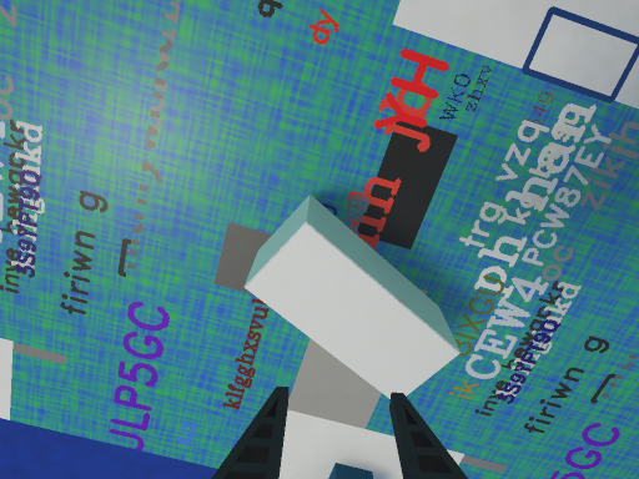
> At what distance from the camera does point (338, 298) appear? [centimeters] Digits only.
24.3
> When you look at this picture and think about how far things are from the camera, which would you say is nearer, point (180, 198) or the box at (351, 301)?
box at (351, 301)
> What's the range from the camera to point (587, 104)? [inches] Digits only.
10.0
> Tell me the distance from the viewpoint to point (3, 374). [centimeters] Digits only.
33.8
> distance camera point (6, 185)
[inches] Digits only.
11.0
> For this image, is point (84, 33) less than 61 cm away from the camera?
yes
